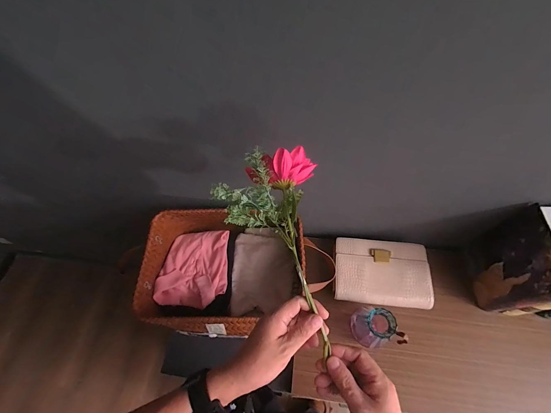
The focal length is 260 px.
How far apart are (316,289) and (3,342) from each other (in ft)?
5.09

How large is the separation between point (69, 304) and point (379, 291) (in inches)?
58.78

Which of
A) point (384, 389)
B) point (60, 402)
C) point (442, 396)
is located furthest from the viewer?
point (60, 402)

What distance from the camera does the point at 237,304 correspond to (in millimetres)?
665

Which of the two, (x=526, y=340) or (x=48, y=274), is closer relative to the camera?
(x=526, y=340)

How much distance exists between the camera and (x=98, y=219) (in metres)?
1.19

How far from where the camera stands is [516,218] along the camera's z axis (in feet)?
1.86

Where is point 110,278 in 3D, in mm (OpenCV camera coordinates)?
(-859, 379, 1356)

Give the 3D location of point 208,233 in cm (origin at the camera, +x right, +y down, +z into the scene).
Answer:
(-19.9, 8.2, 76.5)

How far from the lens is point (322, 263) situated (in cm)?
75.8

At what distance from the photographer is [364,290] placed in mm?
660

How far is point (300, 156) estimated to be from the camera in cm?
36.3

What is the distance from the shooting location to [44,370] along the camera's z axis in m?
1.25

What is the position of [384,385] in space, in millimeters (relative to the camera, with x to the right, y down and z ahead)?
(129, 213, 309)

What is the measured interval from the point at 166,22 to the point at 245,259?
1.831 feet

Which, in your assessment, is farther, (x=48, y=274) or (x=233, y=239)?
(x=48, y=274)

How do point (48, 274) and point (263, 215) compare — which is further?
point (48, 274)

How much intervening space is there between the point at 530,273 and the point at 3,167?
117.6 cm

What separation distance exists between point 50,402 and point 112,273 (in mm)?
613

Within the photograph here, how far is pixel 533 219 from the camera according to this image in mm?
528

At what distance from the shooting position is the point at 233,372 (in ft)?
1.00

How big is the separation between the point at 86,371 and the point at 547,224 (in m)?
1.79

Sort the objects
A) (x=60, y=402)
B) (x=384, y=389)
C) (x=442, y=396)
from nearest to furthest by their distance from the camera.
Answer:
(x=384, y=389) → (x=442, y=396) → (x=60, y=402)
